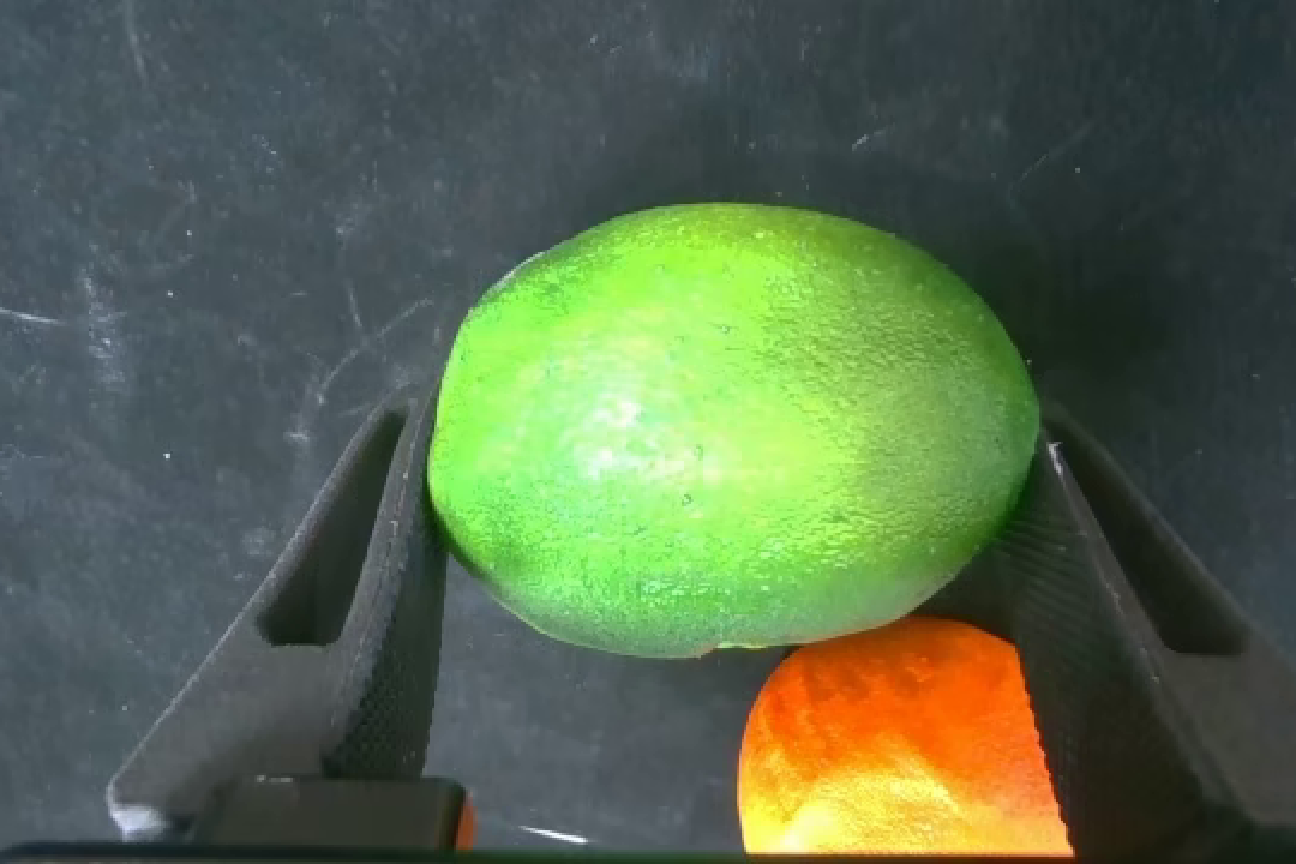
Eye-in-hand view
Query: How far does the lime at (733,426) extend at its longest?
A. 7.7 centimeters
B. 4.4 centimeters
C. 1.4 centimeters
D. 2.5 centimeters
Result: A
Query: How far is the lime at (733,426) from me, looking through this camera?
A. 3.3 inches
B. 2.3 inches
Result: A
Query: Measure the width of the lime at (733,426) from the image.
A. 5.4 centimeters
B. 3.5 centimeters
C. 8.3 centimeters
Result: A
